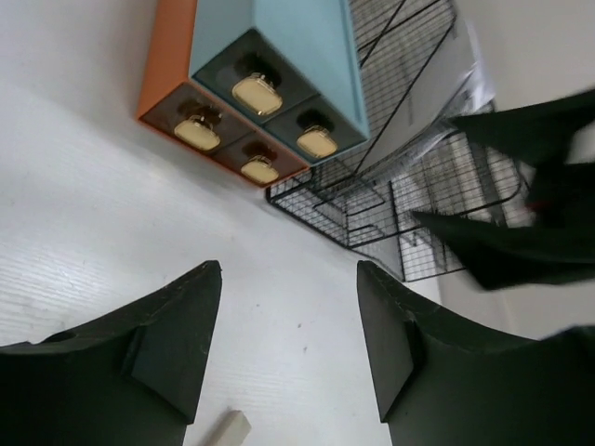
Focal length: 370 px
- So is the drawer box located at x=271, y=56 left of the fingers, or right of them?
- Left, that's it.
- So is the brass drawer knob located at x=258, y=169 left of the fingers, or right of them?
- Left, that's it.
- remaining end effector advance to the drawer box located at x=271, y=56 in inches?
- The drawer box located at x=271, y=56 is 7.1 inches ahead.
